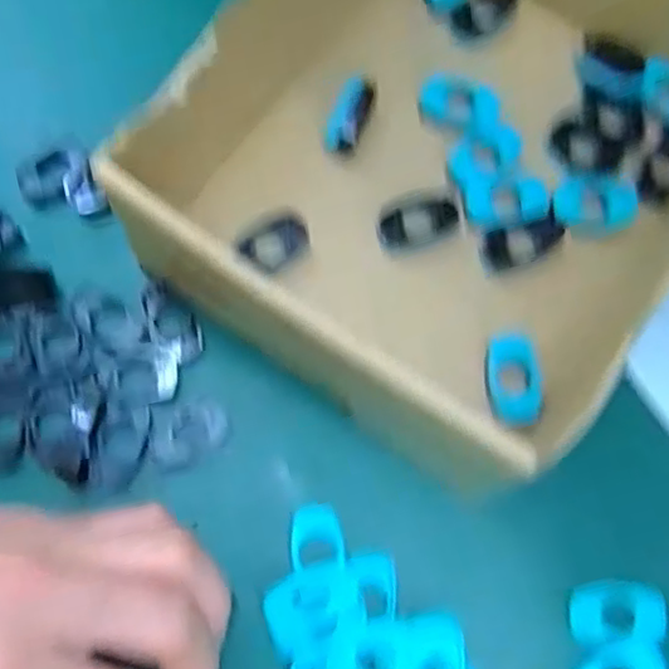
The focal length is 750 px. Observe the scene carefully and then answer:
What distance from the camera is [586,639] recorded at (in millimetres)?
263

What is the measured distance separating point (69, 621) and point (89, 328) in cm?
11.9

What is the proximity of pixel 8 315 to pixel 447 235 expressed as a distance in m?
0.18

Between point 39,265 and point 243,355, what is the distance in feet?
0.29

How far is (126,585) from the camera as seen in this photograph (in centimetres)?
21.7

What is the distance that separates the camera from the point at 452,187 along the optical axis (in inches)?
12.13

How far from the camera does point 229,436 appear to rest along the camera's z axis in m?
0.28

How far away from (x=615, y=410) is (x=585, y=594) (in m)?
0.07

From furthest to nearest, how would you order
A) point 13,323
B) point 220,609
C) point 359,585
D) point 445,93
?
point 445,93, point 13,323, point 359,585, point 220,609

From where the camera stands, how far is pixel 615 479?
0.925ft

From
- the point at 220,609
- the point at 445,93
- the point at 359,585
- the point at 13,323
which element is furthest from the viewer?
the point at 445,93

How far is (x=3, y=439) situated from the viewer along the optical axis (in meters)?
0.27

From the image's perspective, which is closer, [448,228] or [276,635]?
[276,635]

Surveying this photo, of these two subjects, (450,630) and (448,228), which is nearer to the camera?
(450,630)

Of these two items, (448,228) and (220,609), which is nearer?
(220,609)

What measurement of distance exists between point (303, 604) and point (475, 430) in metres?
0.09

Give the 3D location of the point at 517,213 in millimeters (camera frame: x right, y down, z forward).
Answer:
(73, -48, 312)

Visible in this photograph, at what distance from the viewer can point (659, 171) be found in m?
0.32

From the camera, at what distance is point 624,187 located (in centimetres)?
31.1

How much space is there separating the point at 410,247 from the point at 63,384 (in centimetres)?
14.5

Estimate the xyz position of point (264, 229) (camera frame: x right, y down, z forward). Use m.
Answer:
(-0.028, -0.041, 0.301)

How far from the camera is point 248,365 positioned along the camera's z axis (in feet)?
0.94

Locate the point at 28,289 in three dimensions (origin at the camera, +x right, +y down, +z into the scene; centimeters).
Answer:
(-12.1, -1.8, 29.5)
